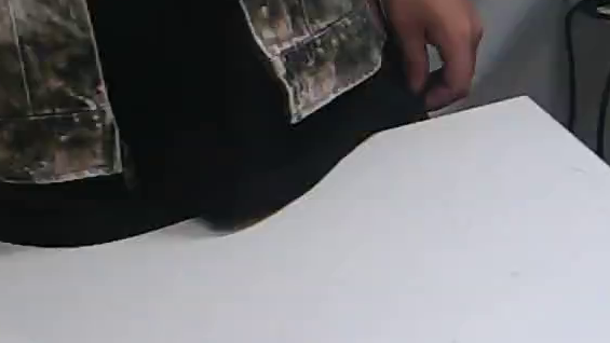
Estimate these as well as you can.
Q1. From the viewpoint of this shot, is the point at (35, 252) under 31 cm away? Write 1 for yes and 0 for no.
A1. 0

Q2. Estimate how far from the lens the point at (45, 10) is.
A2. I'd say 62.0 cm.

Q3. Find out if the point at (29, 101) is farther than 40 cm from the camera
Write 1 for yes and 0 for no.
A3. 1

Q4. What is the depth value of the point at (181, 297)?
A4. It's roughly 56.1 cm from the lens.

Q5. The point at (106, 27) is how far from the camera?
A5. I'd say 63.3 cm.

